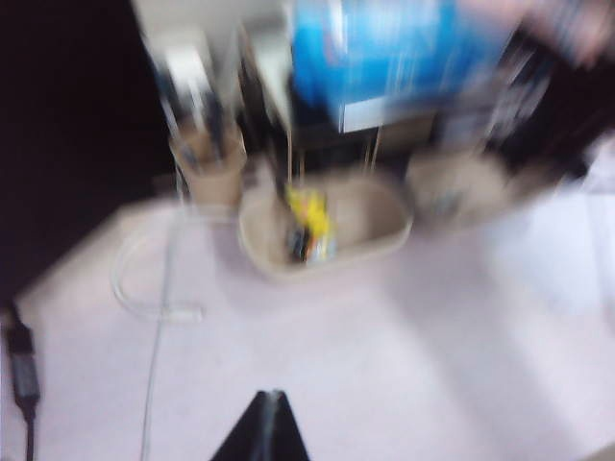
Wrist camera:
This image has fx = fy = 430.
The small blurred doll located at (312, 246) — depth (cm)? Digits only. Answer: 47.4
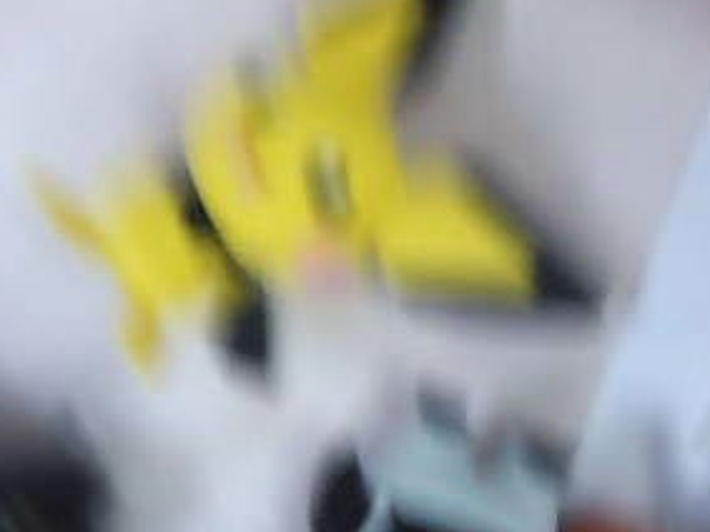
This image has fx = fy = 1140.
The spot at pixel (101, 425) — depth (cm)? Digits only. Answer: 18.1
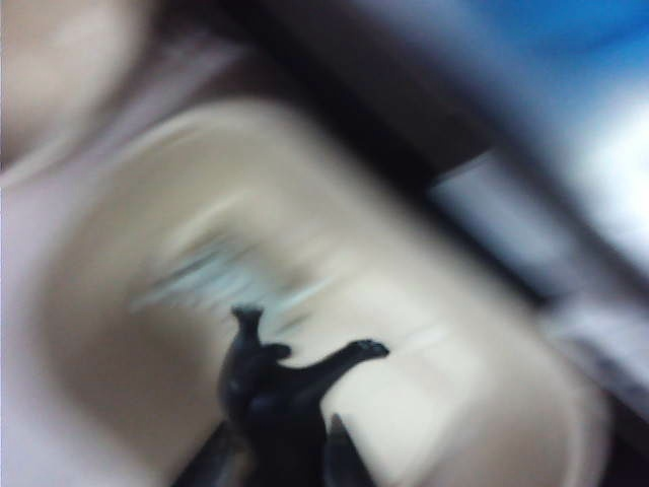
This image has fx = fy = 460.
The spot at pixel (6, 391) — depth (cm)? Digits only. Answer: 18.4
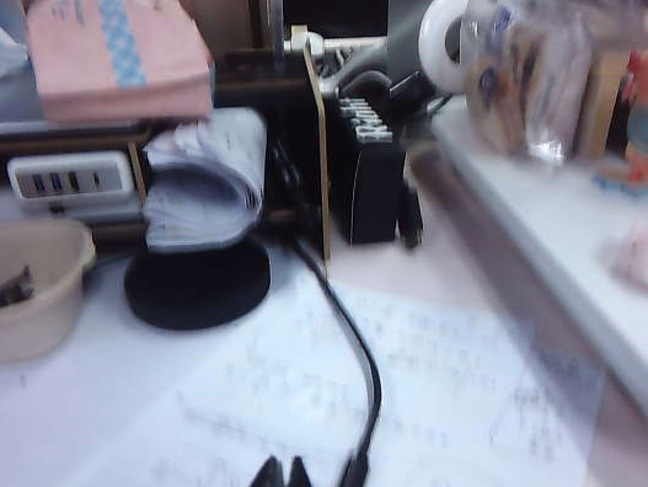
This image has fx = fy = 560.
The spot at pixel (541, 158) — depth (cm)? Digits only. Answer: 43.6
